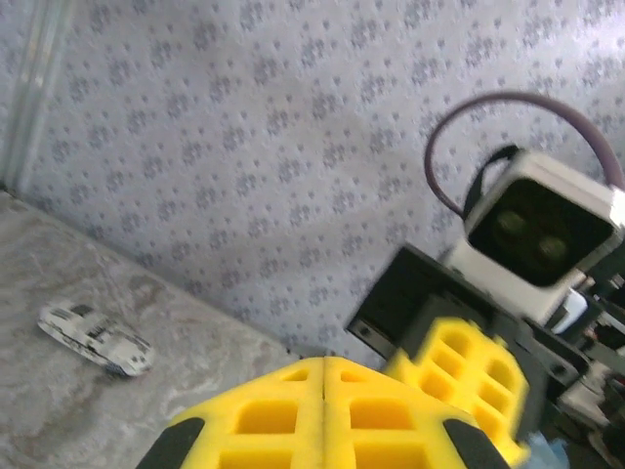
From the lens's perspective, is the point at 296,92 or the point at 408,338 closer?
the point at 408,338

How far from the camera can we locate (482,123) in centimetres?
64.5

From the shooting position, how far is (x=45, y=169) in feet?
2.492

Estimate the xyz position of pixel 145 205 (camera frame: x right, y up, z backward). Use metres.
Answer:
(-0.342, 0.059, -0.762)

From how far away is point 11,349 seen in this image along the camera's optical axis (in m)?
0.474

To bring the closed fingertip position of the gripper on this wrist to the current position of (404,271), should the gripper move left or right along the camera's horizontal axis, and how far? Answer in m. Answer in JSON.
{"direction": "right", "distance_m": 0.040}

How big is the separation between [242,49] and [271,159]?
191mm

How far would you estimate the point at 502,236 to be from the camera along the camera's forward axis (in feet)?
0.511

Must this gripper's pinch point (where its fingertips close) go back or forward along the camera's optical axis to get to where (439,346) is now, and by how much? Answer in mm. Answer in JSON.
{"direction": "forward", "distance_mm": 50}

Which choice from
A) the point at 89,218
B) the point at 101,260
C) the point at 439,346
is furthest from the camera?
the point at 89,218

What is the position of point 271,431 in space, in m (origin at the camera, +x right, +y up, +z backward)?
(-0.009, -0.037, -0.072)

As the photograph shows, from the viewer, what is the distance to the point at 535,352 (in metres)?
0.176

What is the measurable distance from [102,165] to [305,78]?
431 millimetres

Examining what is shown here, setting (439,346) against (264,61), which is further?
(264,61)

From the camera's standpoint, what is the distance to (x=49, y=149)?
0.744 m

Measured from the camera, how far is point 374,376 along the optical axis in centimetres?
7.9

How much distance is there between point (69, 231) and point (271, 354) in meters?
0.442

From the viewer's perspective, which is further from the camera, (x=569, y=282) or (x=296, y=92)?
(x=296, y=92)

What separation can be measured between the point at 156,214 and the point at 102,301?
0.215 meters

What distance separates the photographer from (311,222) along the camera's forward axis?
28.93 inches

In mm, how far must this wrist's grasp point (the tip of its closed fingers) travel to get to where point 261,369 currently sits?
618

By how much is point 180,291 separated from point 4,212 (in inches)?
12.91

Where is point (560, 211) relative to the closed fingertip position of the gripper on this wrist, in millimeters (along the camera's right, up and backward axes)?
(88, 44, -46)

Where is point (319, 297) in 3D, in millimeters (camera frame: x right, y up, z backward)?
(5, -127, -785)

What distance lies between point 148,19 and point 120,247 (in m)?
0.441

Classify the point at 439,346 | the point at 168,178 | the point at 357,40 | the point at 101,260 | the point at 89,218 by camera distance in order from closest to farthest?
the point at 439,346, the point at 357,40, the point at 101,260, the point at 168,178, the point at 89,218

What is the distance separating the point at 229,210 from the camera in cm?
74.5
